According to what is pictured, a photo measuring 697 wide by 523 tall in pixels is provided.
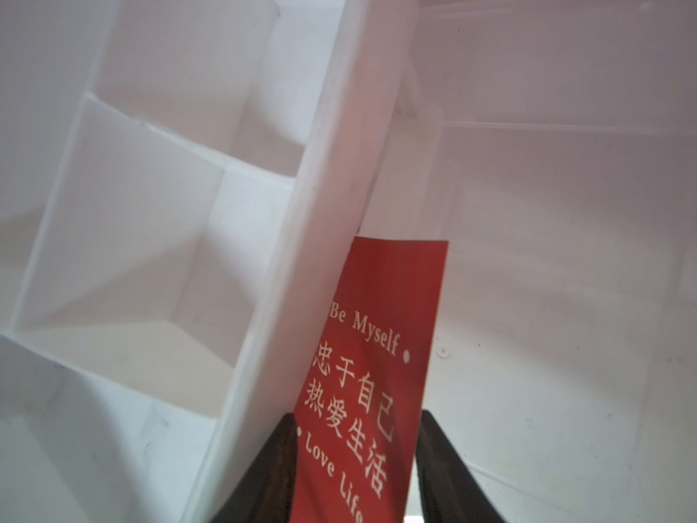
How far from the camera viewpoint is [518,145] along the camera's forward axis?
258mm

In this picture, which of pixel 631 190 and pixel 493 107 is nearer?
pixel 631 190

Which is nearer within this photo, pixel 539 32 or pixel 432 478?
pixel 432 478

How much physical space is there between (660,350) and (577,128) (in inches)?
6.72

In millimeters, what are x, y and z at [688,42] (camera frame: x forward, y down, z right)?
(216, -157, 262)

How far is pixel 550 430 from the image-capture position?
225 mm

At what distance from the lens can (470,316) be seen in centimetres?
26.0

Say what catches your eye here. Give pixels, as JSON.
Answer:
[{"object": "clear plastic tray", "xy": [588, 317]}, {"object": "red postcard", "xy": [379, 317]}]

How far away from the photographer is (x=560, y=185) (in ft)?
0.790

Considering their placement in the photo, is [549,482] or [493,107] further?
[493,107]

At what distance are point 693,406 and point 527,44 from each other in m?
0.297

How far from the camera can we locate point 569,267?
232 millimetres

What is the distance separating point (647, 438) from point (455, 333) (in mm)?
143

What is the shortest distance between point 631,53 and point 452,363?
0.921 feet

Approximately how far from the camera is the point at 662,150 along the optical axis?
21.5 centimetres

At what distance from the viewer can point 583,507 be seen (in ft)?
0.696

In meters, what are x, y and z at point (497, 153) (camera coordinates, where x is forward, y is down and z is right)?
(0.265, -0.093, 0.138)

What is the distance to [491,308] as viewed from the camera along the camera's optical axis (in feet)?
0.830
